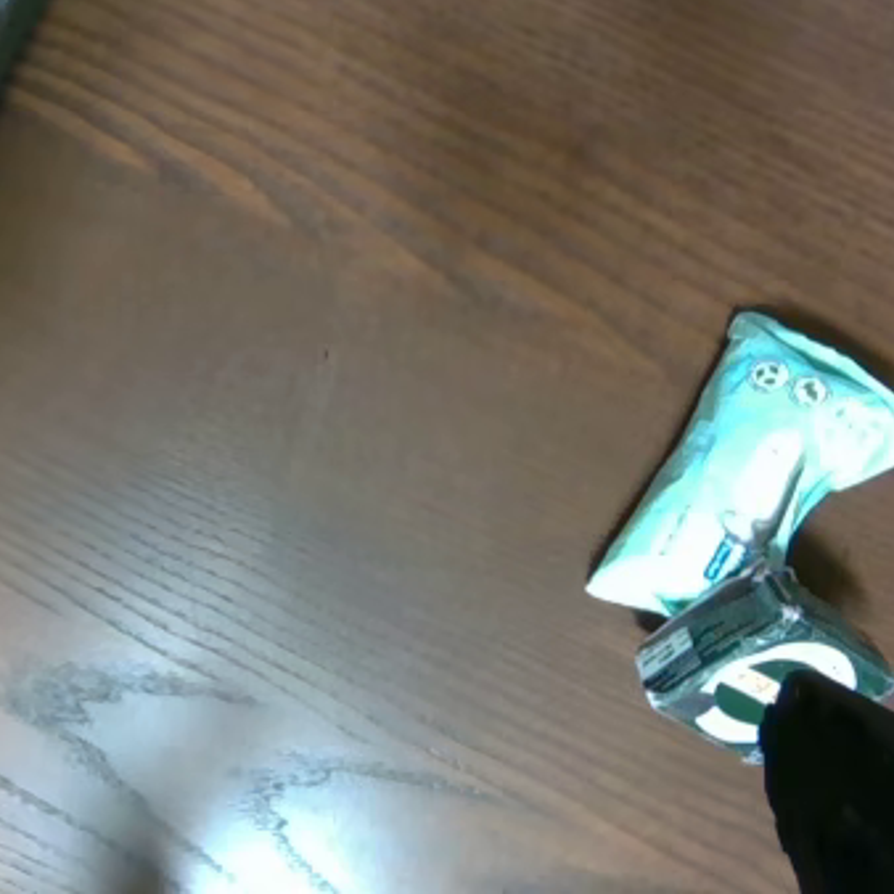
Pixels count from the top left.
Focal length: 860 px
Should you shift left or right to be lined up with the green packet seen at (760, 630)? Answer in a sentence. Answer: The answer is right.
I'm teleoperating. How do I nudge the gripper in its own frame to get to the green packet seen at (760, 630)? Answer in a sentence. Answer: It's 14.3 cm to the right, 11.9 cm down and 15.8 cm forward.
